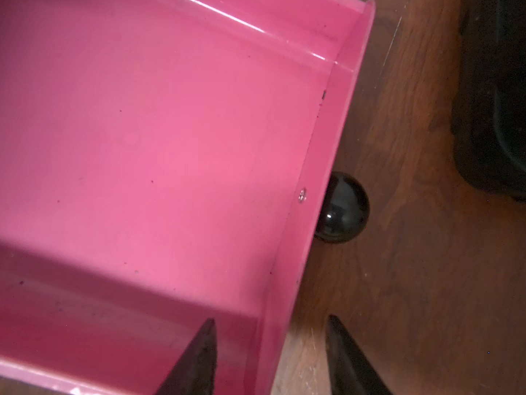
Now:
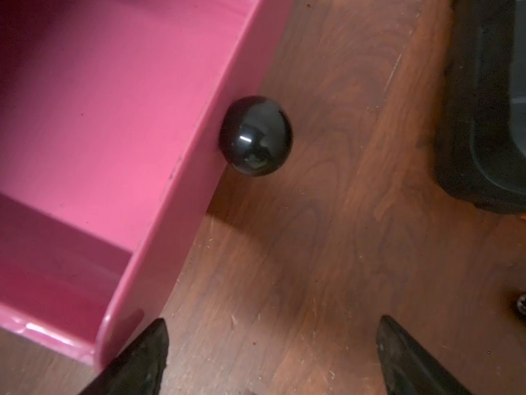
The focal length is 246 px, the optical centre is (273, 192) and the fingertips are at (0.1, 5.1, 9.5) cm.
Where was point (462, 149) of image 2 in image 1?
[484, 131]
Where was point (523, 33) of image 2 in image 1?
out of view
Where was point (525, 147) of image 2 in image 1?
out of view
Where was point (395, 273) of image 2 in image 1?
[411, 293]
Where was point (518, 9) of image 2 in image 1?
out of view
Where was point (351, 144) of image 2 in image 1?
[345, 138]
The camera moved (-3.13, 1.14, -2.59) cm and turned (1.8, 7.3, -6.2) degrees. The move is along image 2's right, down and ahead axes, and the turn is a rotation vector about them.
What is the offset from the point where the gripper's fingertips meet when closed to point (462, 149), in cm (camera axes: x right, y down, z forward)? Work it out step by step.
Same point in image 1: (484, 131)
Lens distortion: small
Without the rotation = (484, 131) rotated by (-1.8, -7.3, 6.2) degrees = (438, 164)
Parallax in x = 438 - 462 = -24 px
Pixels from centre = 438 - 273 = 165 px
Depth = (focal length * move right - pixels from centre * move ahead) / parallax = (246 * (-3.13) - 165 * (-2.59)) / (-24) = (-769.98 - (-427.35)) / (-24) = -342.63 / (-24) = 14.3 cm
Right of the camera ≈ 11.1 cm
Down from the camera ≈ -2.3 cm
Offset = (right, down, depth) - fingertips = (11.1, -2.3, 14.3) - (0.1, 5.1, 9.5) = (11.0, -7.4, 4.8) cm
Between the fingers? no
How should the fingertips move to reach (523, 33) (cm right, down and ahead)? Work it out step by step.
Same point in image 1: out of view, so can't triangulate
Depth by eye ≈ 12.4 cm
Right of the camera ≈ 12.7 cm
Down from the camera ≈ -7.4 cm
Offset = (right, down, depth) - fingertips = (12.7, -7.4, 12.4) - (0.1, 5.1, 9.5) = (12.6, -12.5, 2.9) cm
Between the fingers? no
